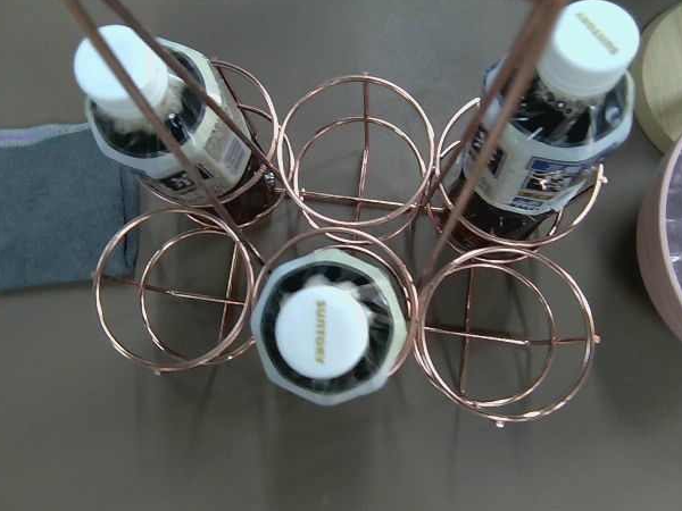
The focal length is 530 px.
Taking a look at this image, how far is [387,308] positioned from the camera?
0.673 ft

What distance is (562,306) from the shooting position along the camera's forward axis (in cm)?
37.7

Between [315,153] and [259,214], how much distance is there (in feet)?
0.275

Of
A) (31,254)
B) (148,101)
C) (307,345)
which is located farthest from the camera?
(31,254)

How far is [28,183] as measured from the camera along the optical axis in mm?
404

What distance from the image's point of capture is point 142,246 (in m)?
0.401

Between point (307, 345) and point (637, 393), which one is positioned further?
point (637, 393)

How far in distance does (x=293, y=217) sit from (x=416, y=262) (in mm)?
98

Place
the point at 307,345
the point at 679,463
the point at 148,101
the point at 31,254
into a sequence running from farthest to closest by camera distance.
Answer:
the point at 31,254
the point at 679,463
the point at 148,101
the point at 307,345

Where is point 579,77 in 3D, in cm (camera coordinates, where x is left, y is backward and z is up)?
(-8.4, -18.7, 6.3)

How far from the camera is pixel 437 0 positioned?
1.369 feet

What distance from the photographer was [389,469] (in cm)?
36.6

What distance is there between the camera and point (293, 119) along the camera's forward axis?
0.408 m

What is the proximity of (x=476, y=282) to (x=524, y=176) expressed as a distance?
159mm

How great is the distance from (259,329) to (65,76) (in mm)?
340

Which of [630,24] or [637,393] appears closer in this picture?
[630,24]

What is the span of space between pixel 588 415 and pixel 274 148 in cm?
27.8

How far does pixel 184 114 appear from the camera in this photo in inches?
8.62

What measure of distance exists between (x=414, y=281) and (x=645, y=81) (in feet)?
0.738

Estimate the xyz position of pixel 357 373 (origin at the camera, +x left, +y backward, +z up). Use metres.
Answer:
(-0.006, -0.200, -0.045)

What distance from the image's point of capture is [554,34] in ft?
0.607

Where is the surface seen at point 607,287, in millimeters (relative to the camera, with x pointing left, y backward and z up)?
(-190, -377, -23)

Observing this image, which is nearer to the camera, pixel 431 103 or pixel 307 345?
pixel 307 345
